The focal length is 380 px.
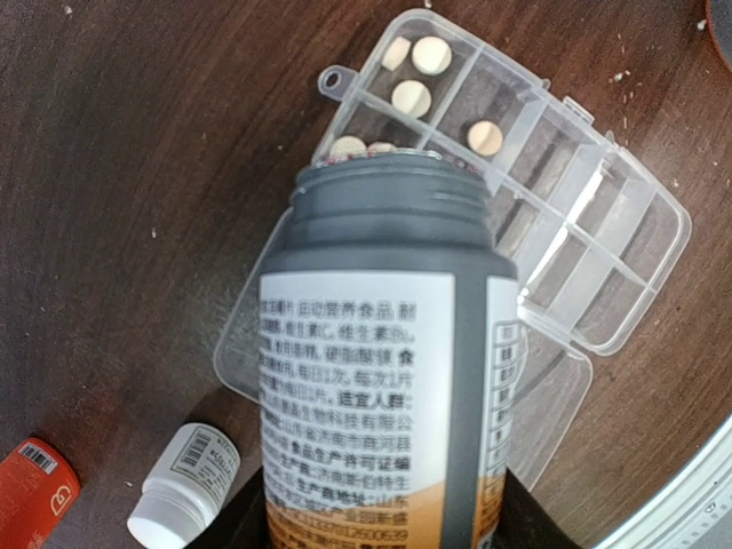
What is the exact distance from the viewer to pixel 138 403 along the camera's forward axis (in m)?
0.158

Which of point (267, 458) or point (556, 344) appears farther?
point (556, 344)

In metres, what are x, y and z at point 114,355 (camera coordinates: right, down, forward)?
(-0.122, 0.032, 0.150)

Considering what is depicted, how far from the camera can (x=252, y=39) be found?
109 millimetres

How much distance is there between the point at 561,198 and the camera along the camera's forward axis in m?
0.125

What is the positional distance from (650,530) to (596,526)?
0.211ft

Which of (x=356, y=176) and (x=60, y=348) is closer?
(x=356, y=176)

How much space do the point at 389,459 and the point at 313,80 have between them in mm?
114

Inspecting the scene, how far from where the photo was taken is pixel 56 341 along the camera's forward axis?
0.149 metres

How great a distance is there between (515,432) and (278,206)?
139 mm

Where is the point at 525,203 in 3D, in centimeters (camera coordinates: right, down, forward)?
(5.2, -2.9, 12.5)

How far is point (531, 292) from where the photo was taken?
5.37 inches

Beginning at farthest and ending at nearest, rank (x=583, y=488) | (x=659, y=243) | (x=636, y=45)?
(x=583, y=488) > (x=659, y=243) > (x=636, y=45)

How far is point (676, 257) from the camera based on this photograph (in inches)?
5.18

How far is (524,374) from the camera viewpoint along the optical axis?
14.9 cm

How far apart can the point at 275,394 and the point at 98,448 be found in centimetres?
19.6

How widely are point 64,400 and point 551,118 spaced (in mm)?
269

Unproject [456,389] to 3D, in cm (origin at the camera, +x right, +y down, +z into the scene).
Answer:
(1.2, 1.5, 5.6)

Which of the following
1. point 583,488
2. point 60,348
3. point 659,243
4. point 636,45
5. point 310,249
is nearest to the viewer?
point 310,249

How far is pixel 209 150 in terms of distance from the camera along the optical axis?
122mm

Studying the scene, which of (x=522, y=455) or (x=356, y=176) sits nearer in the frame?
(x=356, y=176)

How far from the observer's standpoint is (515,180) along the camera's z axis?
12.3 cm

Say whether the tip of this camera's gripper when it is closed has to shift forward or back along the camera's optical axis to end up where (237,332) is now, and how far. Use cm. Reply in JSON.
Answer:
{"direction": "forward", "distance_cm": 5.1}

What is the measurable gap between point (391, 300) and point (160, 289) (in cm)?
12.3

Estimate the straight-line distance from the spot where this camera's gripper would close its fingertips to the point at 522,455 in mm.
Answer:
103

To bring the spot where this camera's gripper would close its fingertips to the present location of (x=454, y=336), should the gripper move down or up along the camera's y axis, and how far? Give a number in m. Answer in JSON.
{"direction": "up", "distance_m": 0.046}

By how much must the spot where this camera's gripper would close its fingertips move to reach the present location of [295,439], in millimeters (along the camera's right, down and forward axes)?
(-14, -28, -34)
